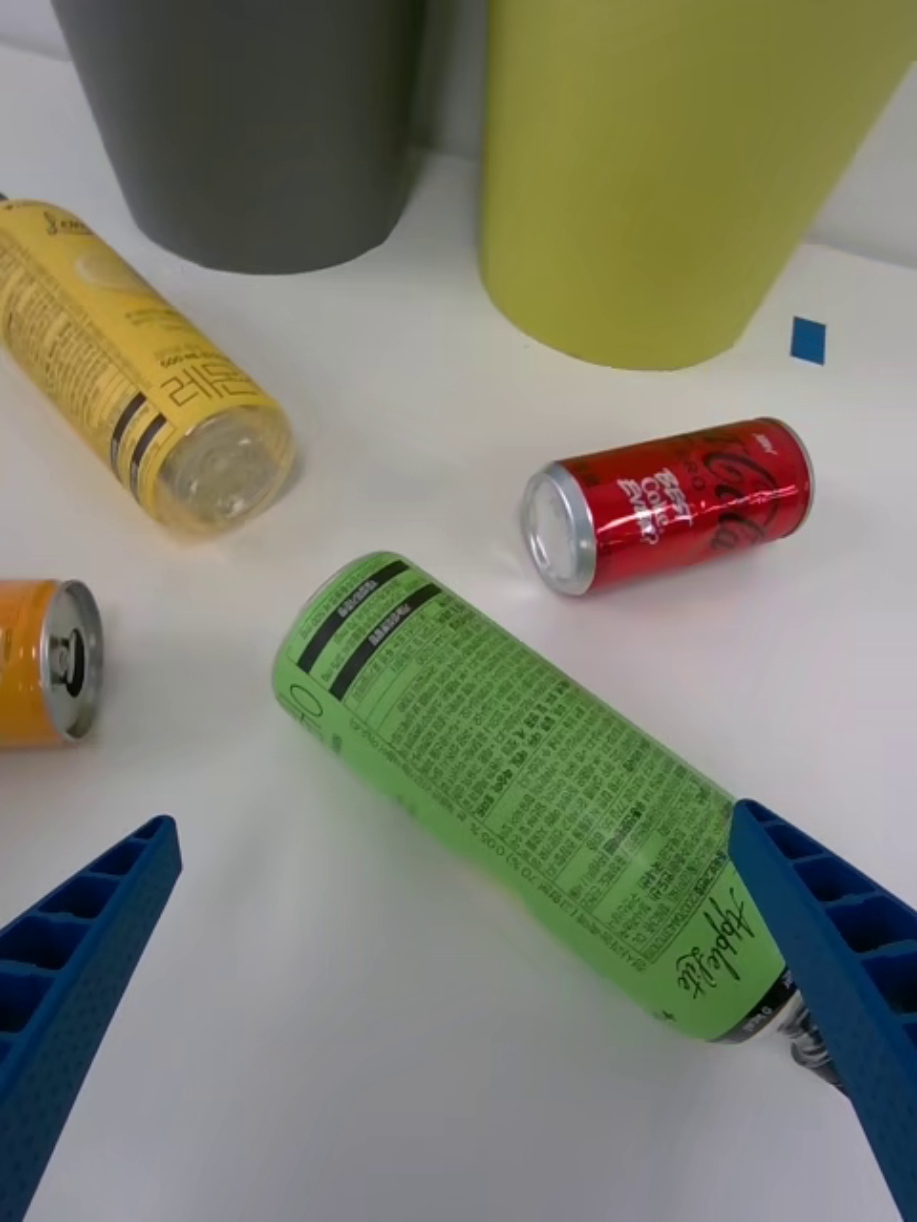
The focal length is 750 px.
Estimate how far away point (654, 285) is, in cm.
33.9
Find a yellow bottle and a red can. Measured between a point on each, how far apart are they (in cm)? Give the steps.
Yellow bottle: pixel (190, 434), depth ≈ 25.3 cm
Red can: pixel (583, 524), depth ≈ 26.5 cm
Difference across the image ≈ 13.8 cm
Depth difference = 26.5 − 25.3 = 1.2 cm
Straight-line distance = √(difference across the image² + depth difference²) = √(13.8² + 1.2²) = 13.9 cm
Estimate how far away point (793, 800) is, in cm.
26.8
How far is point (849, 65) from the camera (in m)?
0.260
